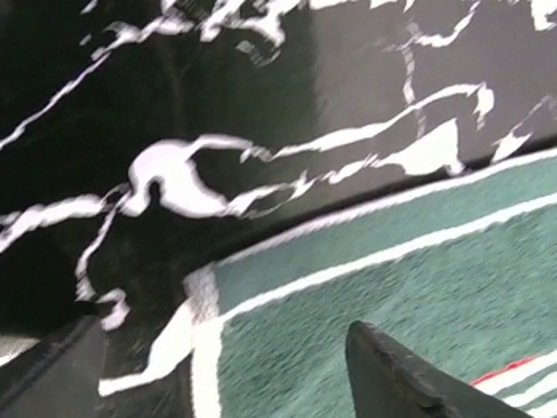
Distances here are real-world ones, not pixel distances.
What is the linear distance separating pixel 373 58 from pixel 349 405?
11.4 cm

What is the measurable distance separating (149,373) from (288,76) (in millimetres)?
83

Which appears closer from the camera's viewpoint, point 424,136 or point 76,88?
point 76,88

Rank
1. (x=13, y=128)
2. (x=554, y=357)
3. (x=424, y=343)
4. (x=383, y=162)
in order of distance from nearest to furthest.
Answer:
1. (x=13, y=128)
2. (x=383, y=162)
3. (x=424, y=343)
4. (x=554, y=357)

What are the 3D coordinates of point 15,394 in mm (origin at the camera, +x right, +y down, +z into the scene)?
(-40, 28, 90)

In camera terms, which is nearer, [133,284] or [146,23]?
[146,23]

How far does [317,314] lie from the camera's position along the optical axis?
0.596 feet

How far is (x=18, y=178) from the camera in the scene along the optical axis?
0.407 feet

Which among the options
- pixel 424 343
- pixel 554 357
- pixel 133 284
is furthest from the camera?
pixel 554 357

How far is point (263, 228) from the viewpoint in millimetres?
160

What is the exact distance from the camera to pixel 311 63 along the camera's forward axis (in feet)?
0.484

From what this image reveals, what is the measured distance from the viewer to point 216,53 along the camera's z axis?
0.135 m

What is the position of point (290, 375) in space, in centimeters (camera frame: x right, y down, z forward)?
(0.4, 5.1, 18.7)

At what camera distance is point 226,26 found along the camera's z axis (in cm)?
13.4

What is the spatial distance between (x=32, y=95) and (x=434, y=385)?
0.298 feet

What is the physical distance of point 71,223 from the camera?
13.3 centimetres

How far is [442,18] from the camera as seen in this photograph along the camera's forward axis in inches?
6.32

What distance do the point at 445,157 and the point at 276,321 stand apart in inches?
2.60

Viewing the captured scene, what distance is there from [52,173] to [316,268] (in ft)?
0.255

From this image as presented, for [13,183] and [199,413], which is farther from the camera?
[199,413]

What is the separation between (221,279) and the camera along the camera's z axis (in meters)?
0.160

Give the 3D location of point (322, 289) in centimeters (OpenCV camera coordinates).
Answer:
(1.2, 2.3, 17.9)
